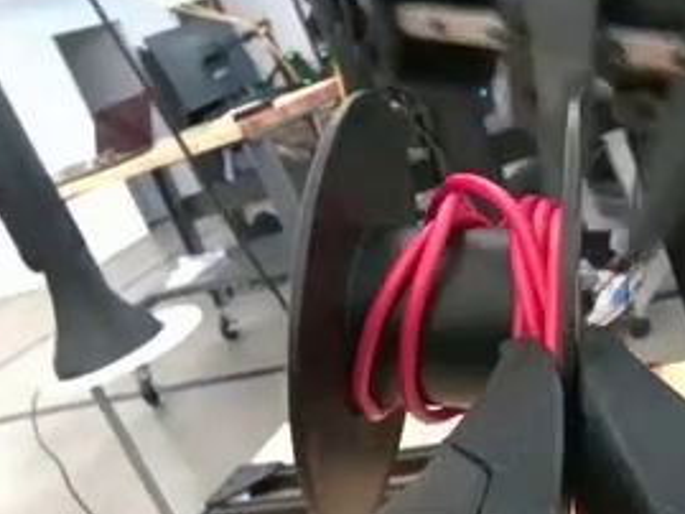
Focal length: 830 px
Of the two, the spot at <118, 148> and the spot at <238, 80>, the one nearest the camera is the spot at <118, 148>.
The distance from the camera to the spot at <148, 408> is 362 cm.
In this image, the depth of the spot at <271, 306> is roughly 413 cm.
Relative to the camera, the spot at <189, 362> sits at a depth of 396 cm.
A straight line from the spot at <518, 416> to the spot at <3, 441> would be 409 cm long.
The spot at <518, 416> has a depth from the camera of 8 cm.
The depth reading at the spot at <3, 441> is 384 cm.
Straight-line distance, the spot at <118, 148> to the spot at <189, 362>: 107 cm.
